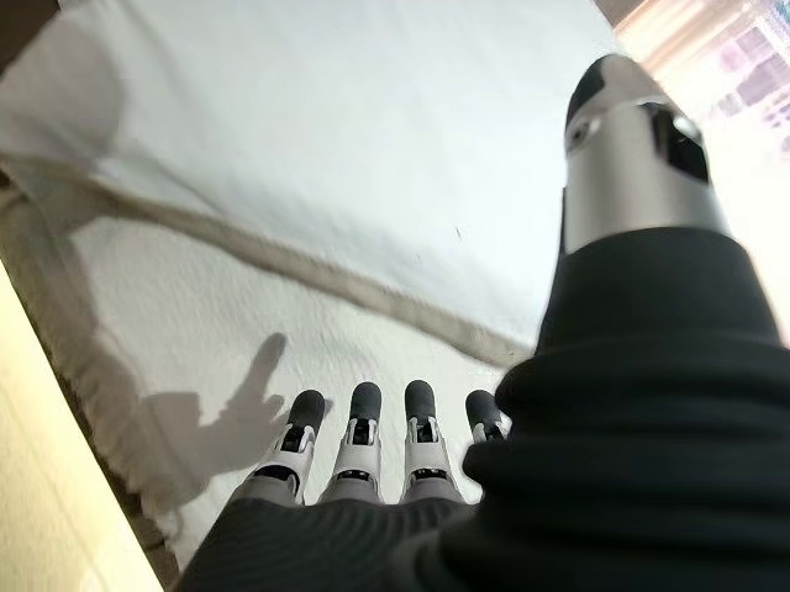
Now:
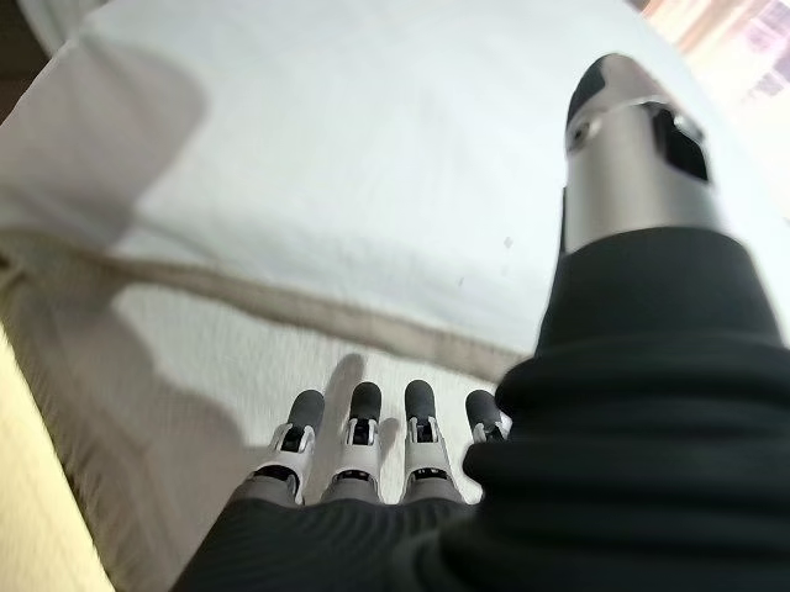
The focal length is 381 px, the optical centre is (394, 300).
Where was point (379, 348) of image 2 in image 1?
[348, 300]
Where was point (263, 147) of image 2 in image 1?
[270, 120]
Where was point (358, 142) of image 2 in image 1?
[351, 127]
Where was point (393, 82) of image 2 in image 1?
[385, 71]
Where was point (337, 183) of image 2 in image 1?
[331, 162]
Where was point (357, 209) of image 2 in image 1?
[345, 187]
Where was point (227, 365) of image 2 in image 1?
[220, 301]
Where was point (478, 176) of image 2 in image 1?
[445, 172]
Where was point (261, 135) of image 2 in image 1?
[268, 108]
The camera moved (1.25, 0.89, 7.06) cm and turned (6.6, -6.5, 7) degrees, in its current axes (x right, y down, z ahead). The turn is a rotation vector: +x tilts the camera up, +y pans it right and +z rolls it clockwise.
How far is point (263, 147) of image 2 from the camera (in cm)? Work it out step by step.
Match in image 1: (270, 120)
Lens distortion: small
Corrected for the turn = (270, 120) rotated by (-6.6, 6.5, -7) degrees = (304, 188)
Parallax in x = 304 − 263 = 41 px
Pixels from centre = 304 − 394 = -90 px
Depth = (focal length × move right − pixels from centre × move ahead) ÷ parallax = (381 × 1.25 − (-90) × 7.06) ÷ 41 = (476.25 − (-635.4)) ÷ 41 = 1111.65 ÷ 41 = 27.1 cm
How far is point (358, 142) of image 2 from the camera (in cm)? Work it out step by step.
Match in image 1: (351, 127)
Lens distortion: small
Corrected for the turn = (351, 127) rotated by (-6.6, 6.5, -7) degrees = (378, 182)
Parallax in y = 182 − 142 = 40 px
Pixels from centre = 182 − 300 = -118 px
Depth = (focal length × move down − pixels from centre × move ahead) ÷ parallax = (381 × 0.89 − (-118) × 7.06) ÷ 40 = (339.09 − (-833.08)) ÷ 40 = 1172.17 ÷ 40 = 29.3 cm
